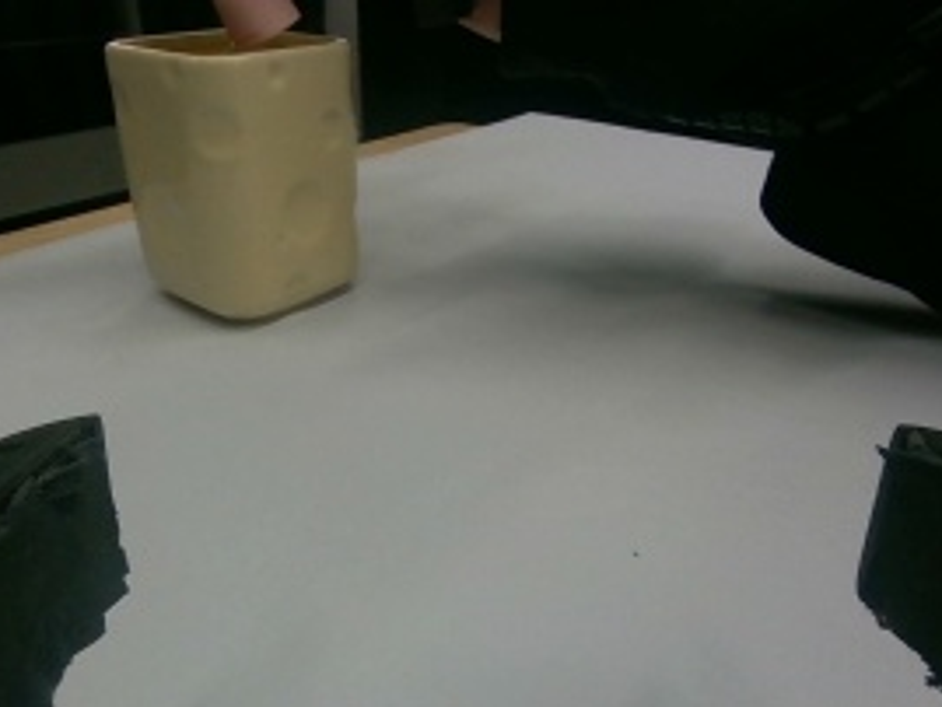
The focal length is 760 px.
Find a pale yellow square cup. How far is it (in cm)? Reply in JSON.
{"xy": [232, 113], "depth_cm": 29.3}
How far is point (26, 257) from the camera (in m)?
0.417
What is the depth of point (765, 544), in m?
0.223
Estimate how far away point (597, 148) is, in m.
0.625
